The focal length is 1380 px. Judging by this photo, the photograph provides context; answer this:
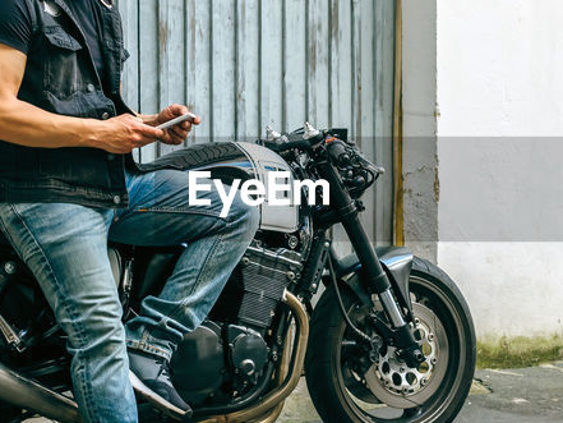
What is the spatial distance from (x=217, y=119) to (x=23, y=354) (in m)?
1.90

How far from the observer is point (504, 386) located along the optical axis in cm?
608

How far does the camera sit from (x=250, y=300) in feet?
15.0

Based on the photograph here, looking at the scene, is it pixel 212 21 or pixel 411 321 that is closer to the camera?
pixel 411 321

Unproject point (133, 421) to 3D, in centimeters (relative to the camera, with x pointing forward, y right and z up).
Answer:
(410, -43, -61)

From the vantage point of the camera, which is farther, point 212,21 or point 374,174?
point 212,21

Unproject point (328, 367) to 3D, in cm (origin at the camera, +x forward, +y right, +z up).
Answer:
(486, 17, -55)

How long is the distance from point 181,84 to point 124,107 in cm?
149

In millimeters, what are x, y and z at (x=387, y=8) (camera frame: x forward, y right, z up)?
(6357, 492, 942)

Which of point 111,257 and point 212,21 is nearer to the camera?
point 111,257

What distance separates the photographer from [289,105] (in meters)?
6.08

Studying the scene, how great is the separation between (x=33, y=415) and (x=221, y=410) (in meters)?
0.61

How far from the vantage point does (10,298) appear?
4243mm

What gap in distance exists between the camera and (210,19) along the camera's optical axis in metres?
5.84

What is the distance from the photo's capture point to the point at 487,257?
6422mm

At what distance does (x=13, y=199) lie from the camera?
403cm

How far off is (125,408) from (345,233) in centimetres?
127

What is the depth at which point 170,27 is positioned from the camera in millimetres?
5740

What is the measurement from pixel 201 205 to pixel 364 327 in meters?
0.94

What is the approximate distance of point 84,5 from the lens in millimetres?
4149

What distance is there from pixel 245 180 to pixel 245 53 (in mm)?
1601
